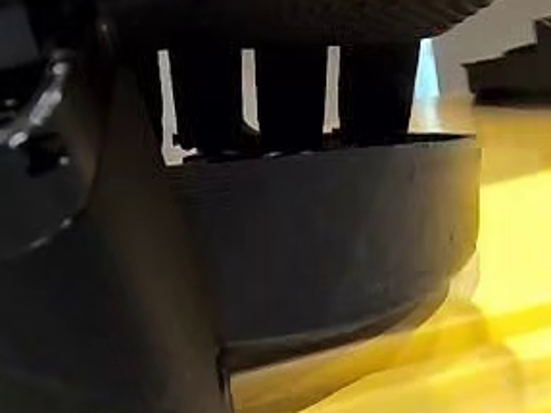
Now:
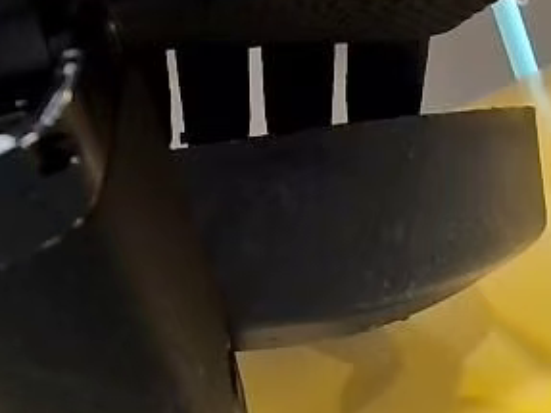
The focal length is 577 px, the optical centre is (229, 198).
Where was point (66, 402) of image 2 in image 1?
on the gripper
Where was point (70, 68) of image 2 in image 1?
on the gripper
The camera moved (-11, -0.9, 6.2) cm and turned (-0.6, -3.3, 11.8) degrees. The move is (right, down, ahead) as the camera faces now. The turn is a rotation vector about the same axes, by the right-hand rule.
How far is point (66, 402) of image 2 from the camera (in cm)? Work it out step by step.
In image 1: it moves with the camera, so can't triangulate
Estimated depth: about 6.4 cm
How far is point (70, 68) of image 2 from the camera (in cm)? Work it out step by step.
In image 1: it moves with the camera, so can't triangulate
Estimated depth: about 5.7 cm
